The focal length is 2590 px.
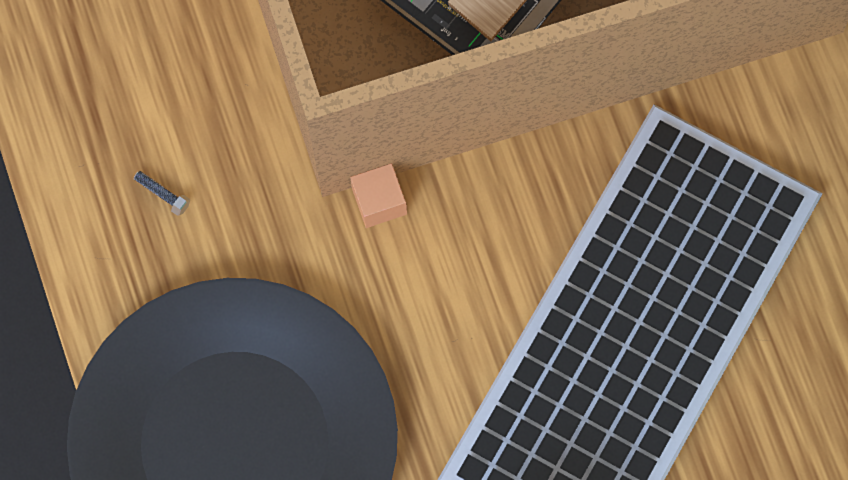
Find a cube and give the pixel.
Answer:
(378, 195)

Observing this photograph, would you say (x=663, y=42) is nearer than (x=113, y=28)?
Yes

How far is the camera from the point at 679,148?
176.6 cm

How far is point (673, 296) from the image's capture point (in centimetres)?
173.8

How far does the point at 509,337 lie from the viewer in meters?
1.751

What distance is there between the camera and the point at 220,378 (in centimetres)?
174.3

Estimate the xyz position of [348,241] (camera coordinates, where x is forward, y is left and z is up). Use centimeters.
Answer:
(177.0, 5.2, -0.1)

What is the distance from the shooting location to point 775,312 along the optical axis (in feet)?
5.747

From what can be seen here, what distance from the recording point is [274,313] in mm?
1742

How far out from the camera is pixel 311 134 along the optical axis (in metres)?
1.644

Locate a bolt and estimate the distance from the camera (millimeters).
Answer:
(163, 193), 1772 millimeters

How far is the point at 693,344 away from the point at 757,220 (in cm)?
9.6

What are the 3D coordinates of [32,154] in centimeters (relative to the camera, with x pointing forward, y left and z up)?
(179.1, 27.0, 5.9)

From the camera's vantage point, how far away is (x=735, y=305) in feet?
5.696

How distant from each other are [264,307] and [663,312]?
0.268 metres

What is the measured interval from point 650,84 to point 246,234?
0.967 feet

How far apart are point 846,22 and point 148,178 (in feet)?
1.611
